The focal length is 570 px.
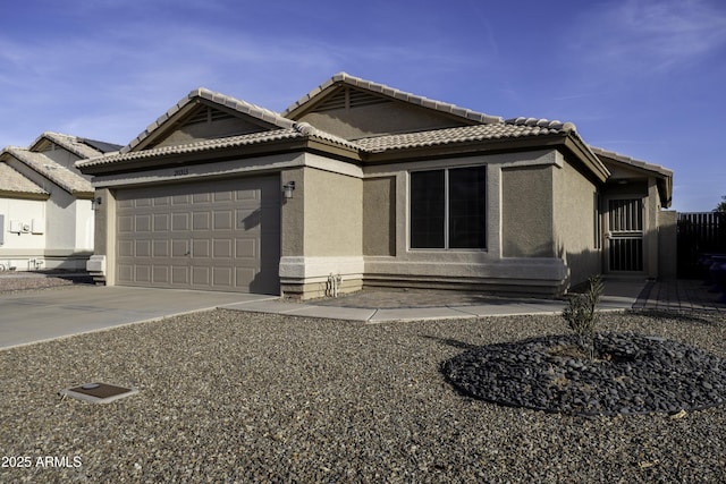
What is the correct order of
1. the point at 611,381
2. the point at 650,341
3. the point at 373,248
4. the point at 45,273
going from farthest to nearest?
the point at 45,273, the point at 373,248, the point at 650,341, the point at 611,381

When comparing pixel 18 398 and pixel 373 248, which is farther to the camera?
pixel 373 248

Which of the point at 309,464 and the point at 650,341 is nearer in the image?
the point at 309,464

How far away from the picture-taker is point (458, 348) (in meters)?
6.75

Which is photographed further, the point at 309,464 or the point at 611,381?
the point at 611,381

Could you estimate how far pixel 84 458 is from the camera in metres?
3.73

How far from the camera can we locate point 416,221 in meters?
12.7

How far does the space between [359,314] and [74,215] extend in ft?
56.3

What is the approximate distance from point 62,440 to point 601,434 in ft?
12.5

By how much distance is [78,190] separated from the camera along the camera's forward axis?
70.9 feet

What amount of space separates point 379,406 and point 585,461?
5.52 ft

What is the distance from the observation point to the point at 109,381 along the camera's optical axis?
218 inches

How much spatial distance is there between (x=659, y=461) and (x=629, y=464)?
21cm

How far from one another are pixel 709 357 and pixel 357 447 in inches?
159

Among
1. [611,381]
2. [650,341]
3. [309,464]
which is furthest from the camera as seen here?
[650,341]

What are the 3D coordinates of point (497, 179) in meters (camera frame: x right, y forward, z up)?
(2.75, 11.63, 1.27)

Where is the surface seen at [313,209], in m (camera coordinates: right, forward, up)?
(-1.01, 11.66, 0.67)

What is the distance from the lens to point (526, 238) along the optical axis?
1141 cm

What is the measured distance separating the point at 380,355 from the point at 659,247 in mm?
14438

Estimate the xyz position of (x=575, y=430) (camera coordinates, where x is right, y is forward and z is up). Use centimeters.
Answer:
(154, 414, -137)

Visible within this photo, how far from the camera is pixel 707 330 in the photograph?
786cm

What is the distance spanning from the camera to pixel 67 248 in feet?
73.4
